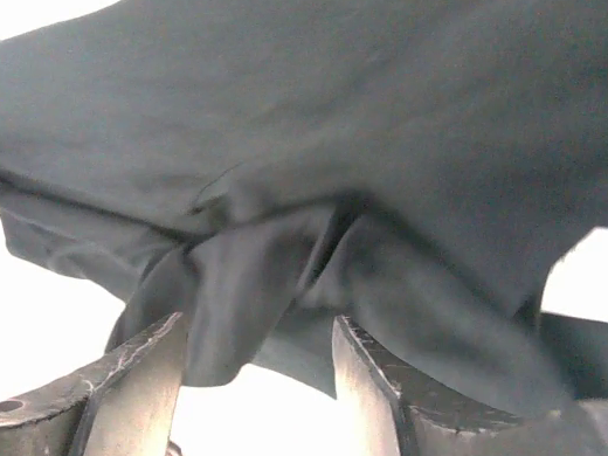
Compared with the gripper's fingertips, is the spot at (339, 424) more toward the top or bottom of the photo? bottom
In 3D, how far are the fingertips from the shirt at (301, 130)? 9.5 centimetres
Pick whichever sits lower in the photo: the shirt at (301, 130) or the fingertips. the fingertips
